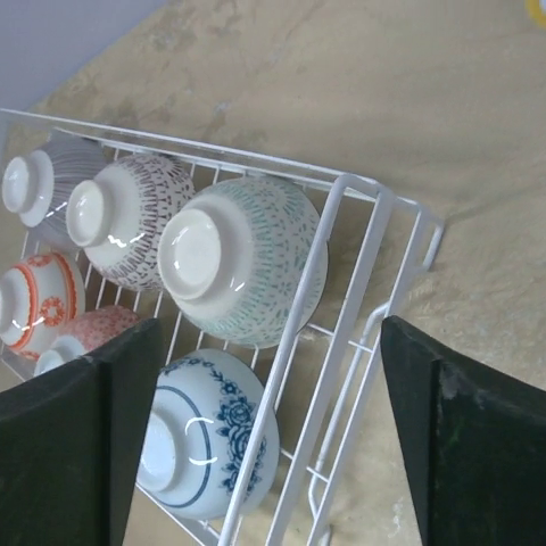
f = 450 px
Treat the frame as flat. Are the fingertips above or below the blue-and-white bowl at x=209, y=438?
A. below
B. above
B
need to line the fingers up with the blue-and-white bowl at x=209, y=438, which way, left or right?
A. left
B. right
A
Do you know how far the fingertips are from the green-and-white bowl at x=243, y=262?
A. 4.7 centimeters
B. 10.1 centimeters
B
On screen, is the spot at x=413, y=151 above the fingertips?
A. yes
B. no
A
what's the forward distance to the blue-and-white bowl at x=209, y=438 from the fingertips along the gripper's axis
1.2 centimeters
